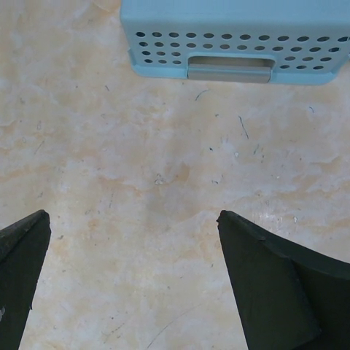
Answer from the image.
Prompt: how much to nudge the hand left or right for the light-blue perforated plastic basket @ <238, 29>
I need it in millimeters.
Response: 79 mm to the right

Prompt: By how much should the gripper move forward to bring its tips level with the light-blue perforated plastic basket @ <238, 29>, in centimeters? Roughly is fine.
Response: 15 cm

